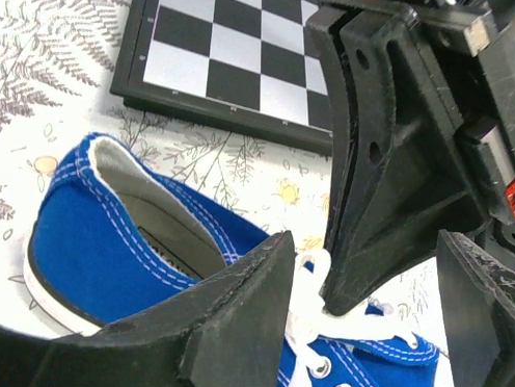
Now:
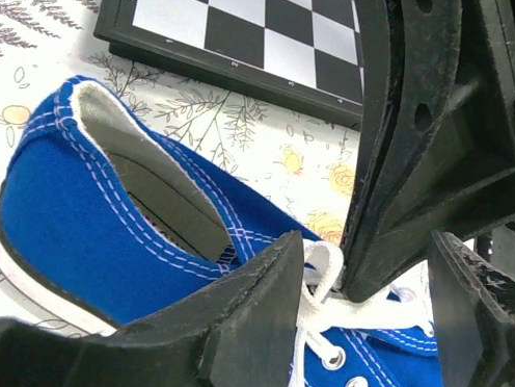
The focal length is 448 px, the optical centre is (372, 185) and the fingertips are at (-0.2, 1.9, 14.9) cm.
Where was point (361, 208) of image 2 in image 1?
[334, 232]
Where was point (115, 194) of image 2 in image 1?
[126, 228]
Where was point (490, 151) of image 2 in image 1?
[444, 177]
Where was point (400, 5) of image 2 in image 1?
[349, 63]
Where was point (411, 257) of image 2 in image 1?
[384, 273]
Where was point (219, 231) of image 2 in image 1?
[217, 257]
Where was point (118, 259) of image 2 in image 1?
[129, 284]
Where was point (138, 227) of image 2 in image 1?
[145, 256]
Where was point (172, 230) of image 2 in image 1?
[178, 258]
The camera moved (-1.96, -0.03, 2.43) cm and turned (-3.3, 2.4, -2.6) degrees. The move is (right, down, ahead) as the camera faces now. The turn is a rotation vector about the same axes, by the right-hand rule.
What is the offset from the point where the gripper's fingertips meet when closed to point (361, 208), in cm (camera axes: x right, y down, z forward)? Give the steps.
In image 1: (334, 232)
Lens distortion: small
Corrected for the turn = (334, 232) rotated by (3.3, -2.4, 2.6) degrees = (314, 204)
Disparity in x = 314 - 361 = -47 px
Pixels from centre = 314 - 372 = -58 px
Depth = (focal length * move right - pixels from centre * move ahead) / disparity = (448 * (-1.96) - (-58) * 2.43) / (-47) = (-878.08 - (-140.94)) / (-47) = -737.14 / (-47) = 15.7 cm
Right of the camera = (x - centre x) * depth / focal length = (361 - 372) * 15.7 / 448 = -0.4 cm
Down from the camera = (y - centre y) * depth / focal length = (208 - 185) * 15.7 / 448 = 0.8 cm
Offset = (right, down, depth) - fingertips = (-0.4, 0.8, 15.7) - (-0.2, 1.9, 14.9) = (-0.2, -1.1, 0.8) cm
Between the fingers? maybe
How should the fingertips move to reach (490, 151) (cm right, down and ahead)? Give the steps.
In image 1: (444, 177)
Lens distortion: small
Corrected for the turn = (444, 177) rotated by (3.3, -2.4, 2.6) degrees = (426, 154)
Disparity in x = 426 - 490 = -64 px
Pixels from centre = 426 - 372 = 54 px
Depth = (focal length * move right - pixels from centre * move ahead) / disparity = (448 * (-1.96) - 54 * 2.43) / (-64) = (-878.08 - 131.22) / (-64) = -1009.3 / (-64) = 15.8 cm
Right of the camera = (x - centre x) * depth / focal length = (490 - 372) * 15.8 / 448 = 4.2 cm
Down from the camera = (y - centre y) * depth / focal length = (151 - 185) * 15.8 / 448 = -1.2 cm
Offset = (right, down, depth) - fingertips = (4.2, -1.2, 15.8) - (-0.2, 1.9, 14.9) = (4.4, -3.1, 0.9) cm
Between the fingers? no
